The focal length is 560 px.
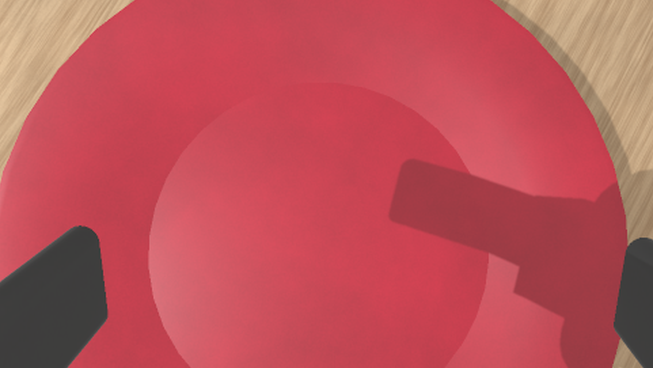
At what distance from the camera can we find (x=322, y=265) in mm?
230

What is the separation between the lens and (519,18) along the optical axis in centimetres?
24.3

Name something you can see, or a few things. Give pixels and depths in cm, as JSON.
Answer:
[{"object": "plate", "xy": [323, 197], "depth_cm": 23.2}]

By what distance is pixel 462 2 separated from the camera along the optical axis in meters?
0.222

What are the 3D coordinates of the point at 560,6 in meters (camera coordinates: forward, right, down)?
(0.243, 0.106, -0.081)

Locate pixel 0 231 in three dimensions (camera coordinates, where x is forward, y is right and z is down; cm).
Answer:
(21.4, -11.8, 1.7)

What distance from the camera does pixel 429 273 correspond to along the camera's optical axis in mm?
230

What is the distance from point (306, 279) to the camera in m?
0.230

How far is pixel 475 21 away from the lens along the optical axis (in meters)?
0.223

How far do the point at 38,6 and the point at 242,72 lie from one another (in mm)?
91

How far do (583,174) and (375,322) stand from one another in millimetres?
104

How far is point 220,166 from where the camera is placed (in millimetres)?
233

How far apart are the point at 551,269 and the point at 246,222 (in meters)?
0.126

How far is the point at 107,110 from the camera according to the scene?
22.4 cm

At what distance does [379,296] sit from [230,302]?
0.198 feet
